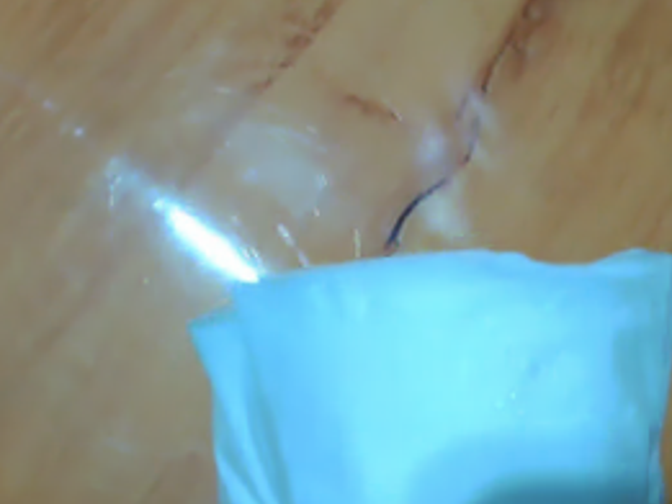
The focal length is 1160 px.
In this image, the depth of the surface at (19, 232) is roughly 33.1 cm.
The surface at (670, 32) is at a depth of 33.4 cm.
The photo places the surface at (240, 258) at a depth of 33.0 cm.
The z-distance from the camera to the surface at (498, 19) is 33.5 cm.
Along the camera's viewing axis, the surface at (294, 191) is 33.1 cm out.
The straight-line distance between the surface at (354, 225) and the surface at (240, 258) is 3.3 cm.
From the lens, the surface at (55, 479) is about 32.4 cm away.
